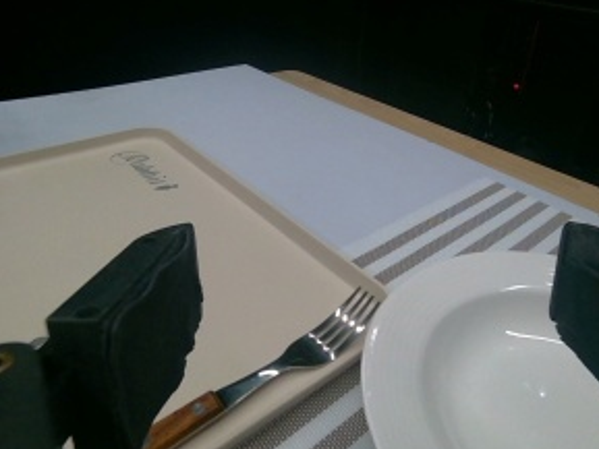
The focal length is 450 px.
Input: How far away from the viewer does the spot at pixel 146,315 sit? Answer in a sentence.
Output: From where the picture was taken, the spot at pixel 146,315 is about 7.3 cm away.
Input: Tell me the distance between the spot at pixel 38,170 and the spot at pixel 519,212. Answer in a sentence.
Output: The straight-line distance between the spot at pixel 38,170 and the spot at pixel 519,212 is 44.8 cm.
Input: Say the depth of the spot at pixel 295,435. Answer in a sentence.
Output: From the lens, the spot at pixel 295,435 is about 22.1 cm away.
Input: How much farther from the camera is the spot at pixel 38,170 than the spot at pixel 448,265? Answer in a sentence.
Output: Subtracting the depth of the spot at pixel 448,265 from that of the spot at pixel 38,170 gives 16.9 cm.
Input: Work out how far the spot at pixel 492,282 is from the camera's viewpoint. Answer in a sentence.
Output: Relative to the camera, the spot at pixel 492,282 sits at a depth of 26.6 cm.
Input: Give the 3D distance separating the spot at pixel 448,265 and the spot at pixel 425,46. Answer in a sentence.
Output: Going straight from the spot at pixel 448,265 to the spot at pixel 425,46 covers 148.1 cm.
